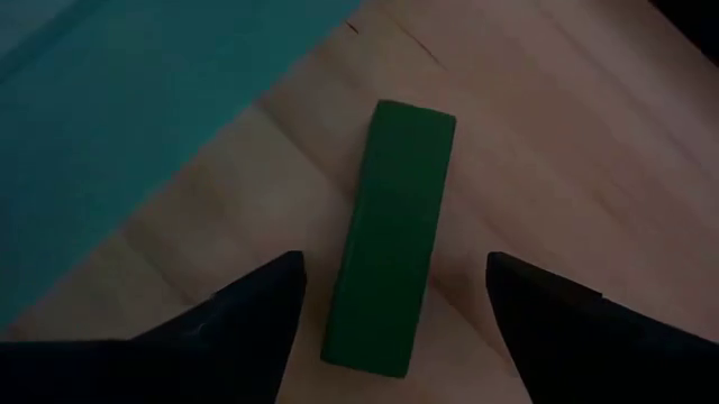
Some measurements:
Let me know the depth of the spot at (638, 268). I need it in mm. 121 mm
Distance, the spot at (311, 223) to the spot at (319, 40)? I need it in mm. 58 mm
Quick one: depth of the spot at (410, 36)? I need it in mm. 121 mm
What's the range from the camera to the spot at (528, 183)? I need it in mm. 120 mm
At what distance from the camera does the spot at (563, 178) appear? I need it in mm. 121 mm
